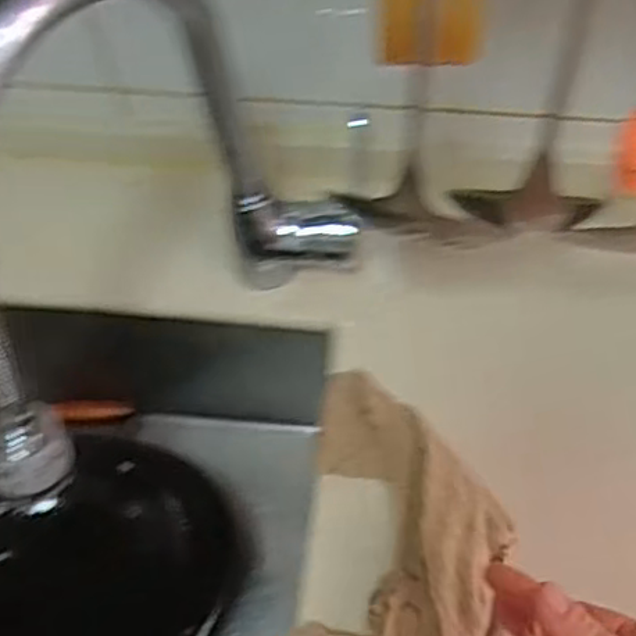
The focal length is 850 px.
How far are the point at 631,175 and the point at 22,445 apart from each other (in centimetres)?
38.3

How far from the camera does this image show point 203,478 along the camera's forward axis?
746mm

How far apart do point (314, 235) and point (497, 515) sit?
237 mm

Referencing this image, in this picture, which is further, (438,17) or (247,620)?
(247,620)

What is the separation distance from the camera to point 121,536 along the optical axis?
754 millimetres

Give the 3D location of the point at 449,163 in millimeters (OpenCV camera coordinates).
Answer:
(103, -121, 667)

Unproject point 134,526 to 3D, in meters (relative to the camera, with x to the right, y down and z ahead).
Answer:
(-0.164, 0.187, 0.760)

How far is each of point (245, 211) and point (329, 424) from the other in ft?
0.53

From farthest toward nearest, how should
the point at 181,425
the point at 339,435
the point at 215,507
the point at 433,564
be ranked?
1. the point at 181,425
2. the point at 215,507
3. the point at 339,435
4. the point at 433,564

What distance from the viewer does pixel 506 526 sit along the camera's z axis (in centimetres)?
56.4

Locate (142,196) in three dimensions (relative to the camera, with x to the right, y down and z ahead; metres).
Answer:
(-0.142, -0.098, 0.699)

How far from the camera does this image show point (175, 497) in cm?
73.3

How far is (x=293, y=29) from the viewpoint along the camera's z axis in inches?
27.61

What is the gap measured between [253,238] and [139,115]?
0.506 ft

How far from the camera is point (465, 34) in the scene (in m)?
0.38

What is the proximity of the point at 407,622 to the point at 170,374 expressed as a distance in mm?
438

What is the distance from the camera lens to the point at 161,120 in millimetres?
687

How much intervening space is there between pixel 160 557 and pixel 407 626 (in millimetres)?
299

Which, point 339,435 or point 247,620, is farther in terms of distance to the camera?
point 247,620

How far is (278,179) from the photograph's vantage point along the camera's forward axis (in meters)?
0.66

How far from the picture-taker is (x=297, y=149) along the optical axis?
2.129ft

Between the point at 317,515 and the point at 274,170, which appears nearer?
the point at 317,515

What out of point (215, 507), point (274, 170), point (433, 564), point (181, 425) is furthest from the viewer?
point (181, 425)
